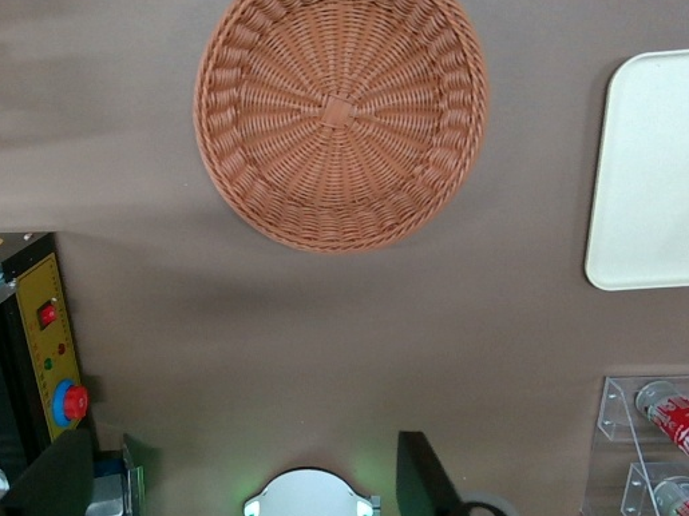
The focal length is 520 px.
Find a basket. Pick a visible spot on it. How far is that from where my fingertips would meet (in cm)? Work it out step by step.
Where the fingertips would meet: at (248, 439), depth: about 16.3 cm
Basket: at (341, 98), depth: about 55.6 cm
Ahead = object depth - fingertip depth = 55.6 - 16.3 = 39.3 cm
Right of the fingertips: about 7.1 cm
Down from the fingertips: about -24.0 cm
Total distance = sqrt(ahead^2 + right^2 + down^2) = sqrt(39.3^2 + 7.1^2 + (-24.0)^2) = 46.6 cm
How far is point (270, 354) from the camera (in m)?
0.68
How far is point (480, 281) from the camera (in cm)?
63.5
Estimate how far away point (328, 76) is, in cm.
54.9
